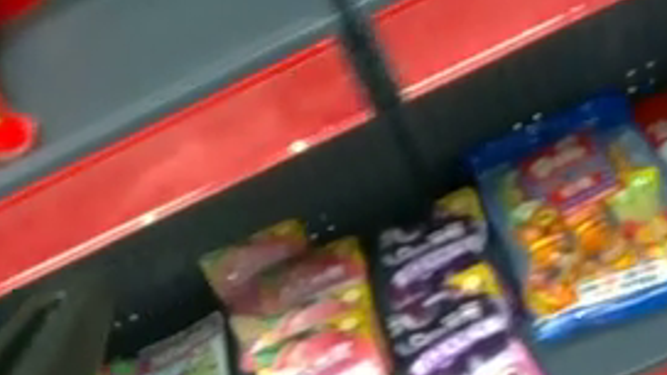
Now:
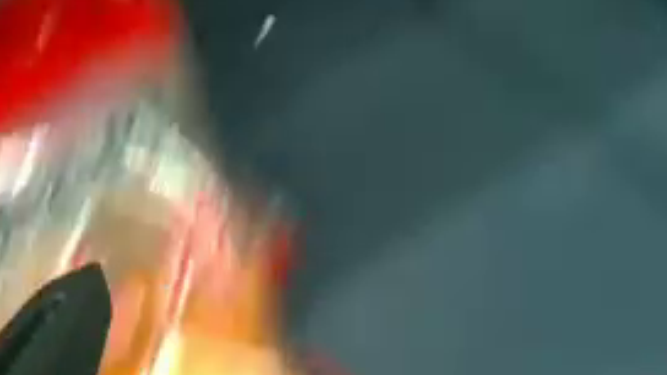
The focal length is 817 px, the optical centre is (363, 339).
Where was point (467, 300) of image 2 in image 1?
[129, 16]
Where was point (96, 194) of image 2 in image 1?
out of view
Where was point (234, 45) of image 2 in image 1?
out of view
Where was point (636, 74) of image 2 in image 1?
out of view
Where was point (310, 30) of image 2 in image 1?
out of view
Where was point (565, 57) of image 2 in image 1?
out of view
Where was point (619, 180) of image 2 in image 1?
out of view
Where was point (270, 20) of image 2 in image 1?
out of view
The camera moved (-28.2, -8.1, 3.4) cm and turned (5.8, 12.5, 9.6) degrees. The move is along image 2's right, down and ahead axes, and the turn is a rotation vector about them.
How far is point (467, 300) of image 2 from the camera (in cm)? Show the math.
In image 1: (129, 16)
Lens distortion: small
Without the rotation = (129, 16) rotated by (-5.8, -12.5, -9.6) degrees = (-117, 143)
Shift in x = -117 - 467 = -584 px
Pixels from centre = -117 - 363 = -480 px
Depth = (focal length · move right - pixels from centre · move ahead) / shift = (817 · (-28.2) - (-480) · 3.4) / (-584) = (-23039.4 - (-1632)) / (-584) = -21407.4 / (-584) = 36.7 cm
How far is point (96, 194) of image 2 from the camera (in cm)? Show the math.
In image 1: out of view, so can't triangulate
Estimated depth ≈ 30.6 cm
